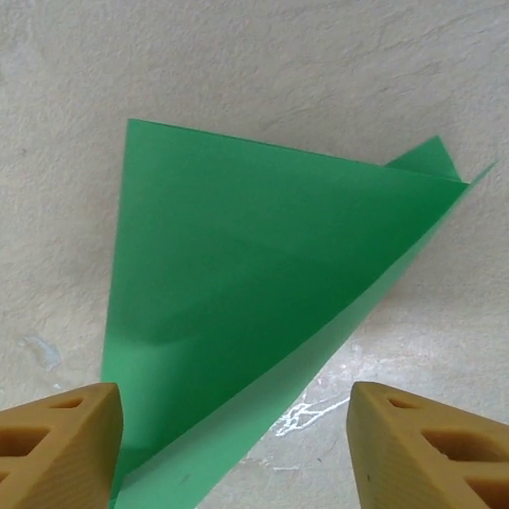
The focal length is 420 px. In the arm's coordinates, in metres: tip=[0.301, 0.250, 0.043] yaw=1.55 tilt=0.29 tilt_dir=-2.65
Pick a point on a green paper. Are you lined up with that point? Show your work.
Green paper: pixel (258, 249)
Spot straight below the gripper: (250, 348)
Gap right in the image ≈ 0.002 m
Gap up in the image ≈ 0.029 m
Image right, in the arm's axes = (cos(yaw), sin(yaw)) = (cos(1.55), sin(1.55)) = (0.021, 1.000)
Image up, in the arm's axes = (-sin(yaw), cos(yaw)) = (-1.000, 0.021)
Move = gap right * image right + gap up * image up = 0.002 * (0.021, 1.000) + 0.029 * (-1.000, 0.021) = (-0.029, 0.003) m
Goal = tip + move = (0.301, 0.250) + (-0.029, 0.003) = (0.272, 0.253) m
Distance to move = sqrt((-0.029)^2 + 0.003^2) = 0.029 m
Lined up (within 0.02 m)? 0.029 >= 0.02, so no
